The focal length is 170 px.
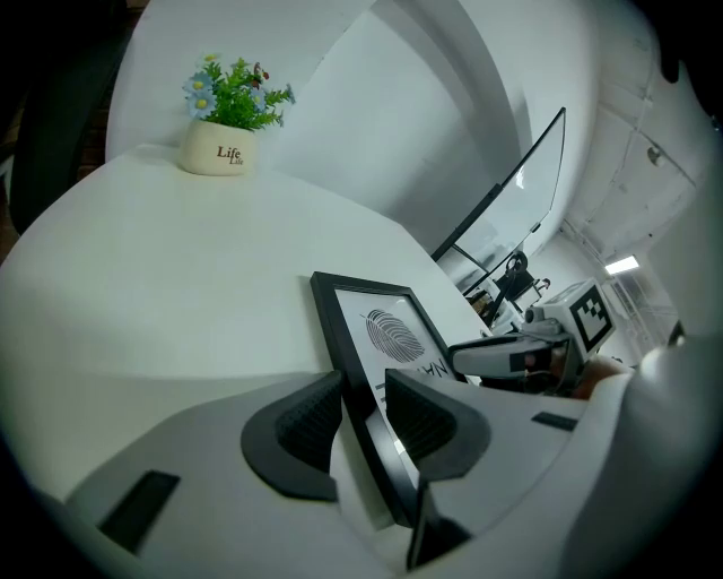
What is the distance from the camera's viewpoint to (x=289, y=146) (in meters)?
0.41

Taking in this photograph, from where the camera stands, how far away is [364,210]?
47.6 cm

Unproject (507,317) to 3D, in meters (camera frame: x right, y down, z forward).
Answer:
(1.727, 0.347, 1.693)

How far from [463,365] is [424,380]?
0.369ft

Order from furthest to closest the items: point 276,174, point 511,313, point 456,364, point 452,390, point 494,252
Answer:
1. point 511,313
2. point 494,252
3. point 276,174
4. point 456,364
5. point 452,390

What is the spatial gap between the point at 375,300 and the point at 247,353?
0.432 feet

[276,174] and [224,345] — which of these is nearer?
[224,345]

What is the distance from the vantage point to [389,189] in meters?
0.70

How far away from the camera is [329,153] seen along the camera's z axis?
0.48 meters

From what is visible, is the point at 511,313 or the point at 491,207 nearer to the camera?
the point at 491,207

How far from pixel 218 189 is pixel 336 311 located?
22.8cm

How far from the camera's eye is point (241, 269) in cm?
12.1

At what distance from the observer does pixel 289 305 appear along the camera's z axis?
12.8cm

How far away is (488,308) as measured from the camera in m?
1.08

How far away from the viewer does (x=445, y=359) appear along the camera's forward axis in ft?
0.61

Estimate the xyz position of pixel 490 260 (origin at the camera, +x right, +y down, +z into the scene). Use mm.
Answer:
(1023, -226, 1192)

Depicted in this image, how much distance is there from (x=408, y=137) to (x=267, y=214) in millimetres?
672
